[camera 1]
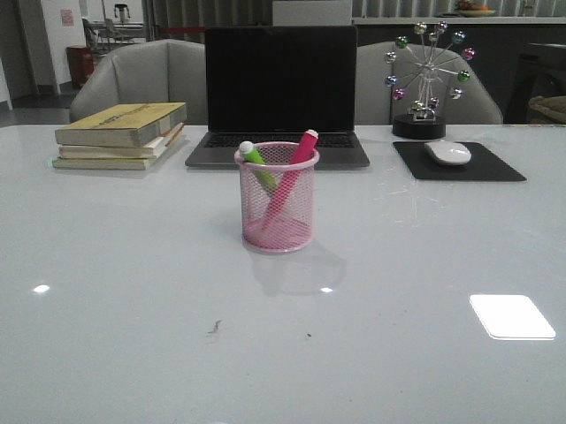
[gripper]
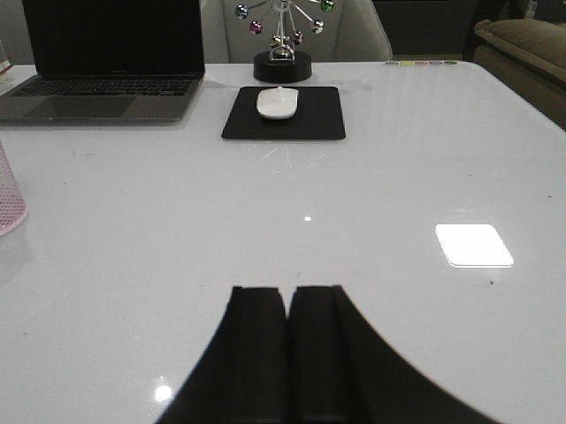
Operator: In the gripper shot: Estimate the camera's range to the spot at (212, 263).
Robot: around 14.4 in
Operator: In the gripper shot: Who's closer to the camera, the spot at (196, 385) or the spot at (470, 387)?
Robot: the spot at (196, 385)
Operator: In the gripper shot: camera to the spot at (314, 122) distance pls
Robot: around 23.9 in
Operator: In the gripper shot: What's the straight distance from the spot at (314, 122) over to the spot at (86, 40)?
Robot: around 17.6 in
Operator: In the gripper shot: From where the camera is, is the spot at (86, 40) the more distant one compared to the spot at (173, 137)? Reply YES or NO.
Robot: YES
